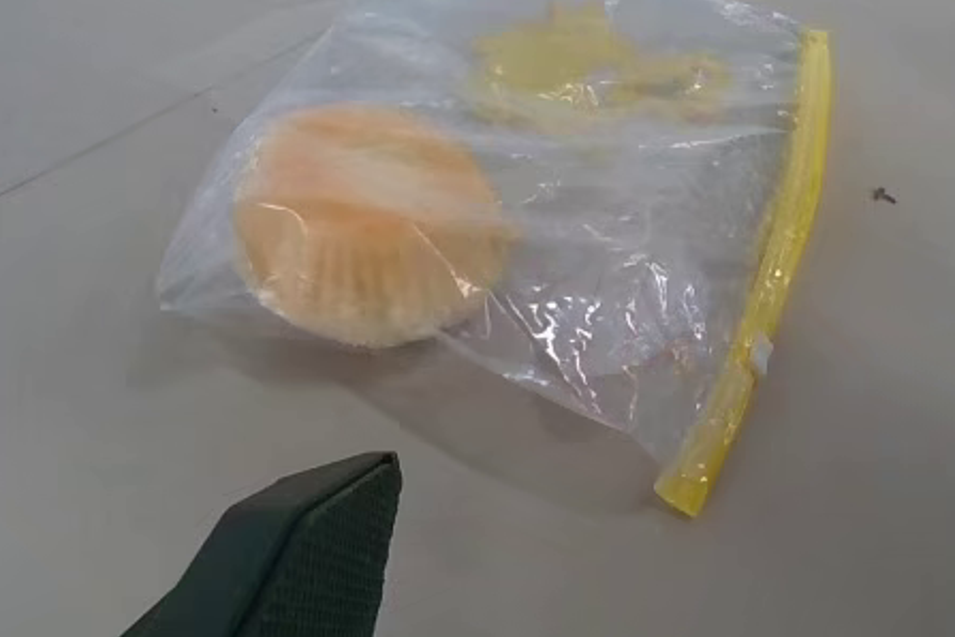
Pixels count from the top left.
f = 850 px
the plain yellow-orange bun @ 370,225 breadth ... 6 cm
